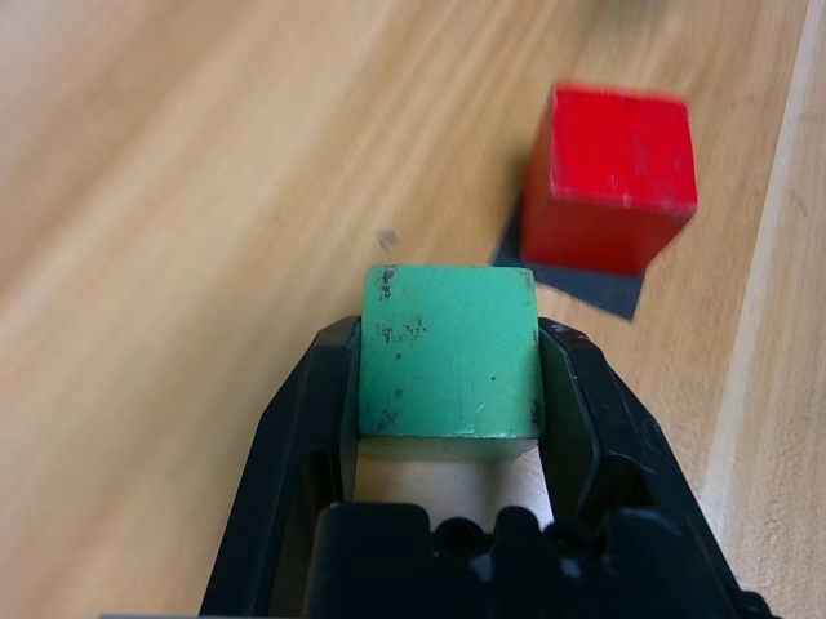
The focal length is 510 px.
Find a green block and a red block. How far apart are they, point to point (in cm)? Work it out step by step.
Green block: at (452, 373), depth ≈ 10.9 cm
Red block: at (609, 183), depth ≈ 13.4 cm
Difference in the image plane ≈ 6.4 cm
Depth difference = 13.4 - 10.9 = 2.5 cm
Total distance = sqrt(difference in the image plane^2 + depth difference^2) = sqrt(6.4^2 + 2.5^2) = 6.9 cm
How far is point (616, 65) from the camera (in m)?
0.20
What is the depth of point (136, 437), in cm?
14.6
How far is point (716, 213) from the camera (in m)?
0.17
